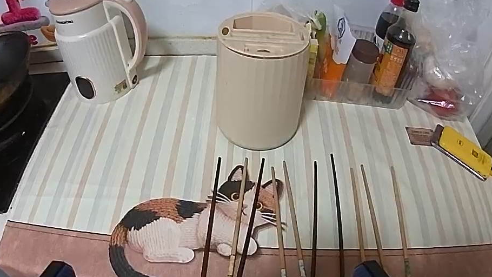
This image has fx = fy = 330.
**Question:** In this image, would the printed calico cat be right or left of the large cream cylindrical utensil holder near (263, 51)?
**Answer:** Left

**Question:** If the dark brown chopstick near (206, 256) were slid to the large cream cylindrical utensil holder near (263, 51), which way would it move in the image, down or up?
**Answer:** Up

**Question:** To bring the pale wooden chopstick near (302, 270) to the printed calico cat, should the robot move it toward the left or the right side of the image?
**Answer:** Left

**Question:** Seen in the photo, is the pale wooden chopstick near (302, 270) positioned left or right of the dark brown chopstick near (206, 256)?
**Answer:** Right

